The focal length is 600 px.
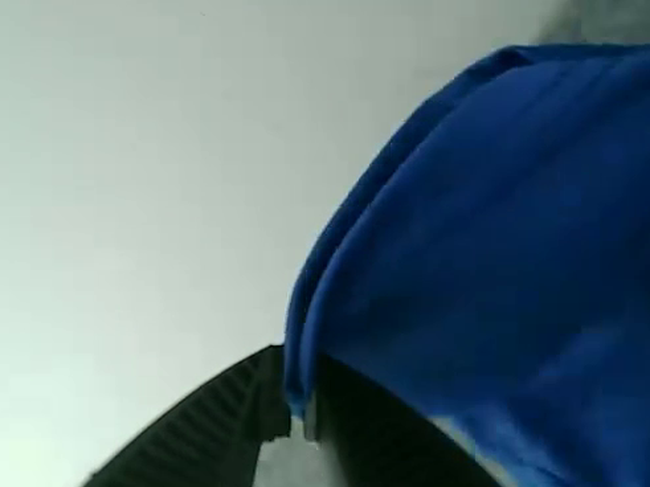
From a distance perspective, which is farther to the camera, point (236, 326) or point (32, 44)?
point (236, 326)

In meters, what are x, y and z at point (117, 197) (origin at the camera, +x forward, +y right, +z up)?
(0.283, -0.098, 0.022)

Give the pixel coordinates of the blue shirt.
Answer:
(539, 264)

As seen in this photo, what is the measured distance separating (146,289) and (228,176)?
0.073 meters

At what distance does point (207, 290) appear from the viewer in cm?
32.2

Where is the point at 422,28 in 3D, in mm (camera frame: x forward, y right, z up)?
(293, 48, 105)

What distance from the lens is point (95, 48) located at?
259 millimetres

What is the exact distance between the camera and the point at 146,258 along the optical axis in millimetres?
299

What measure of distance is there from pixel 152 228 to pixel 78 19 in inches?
3.84

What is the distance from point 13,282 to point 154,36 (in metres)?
0.137

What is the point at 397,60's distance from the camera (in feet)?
0.968

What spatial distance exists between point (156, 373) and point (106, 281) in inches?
2.75

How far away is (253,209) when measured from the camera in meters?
0.307

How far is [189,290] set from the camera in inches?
12.52

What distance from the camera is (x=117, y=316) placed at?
31.2 cm

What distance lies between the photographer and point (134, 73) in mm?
267

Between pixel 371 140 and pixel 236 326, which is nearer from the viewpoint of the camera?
pixel 371 140

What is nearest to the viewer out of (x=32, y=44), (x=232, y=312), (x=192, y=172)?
(x=32, y=44)
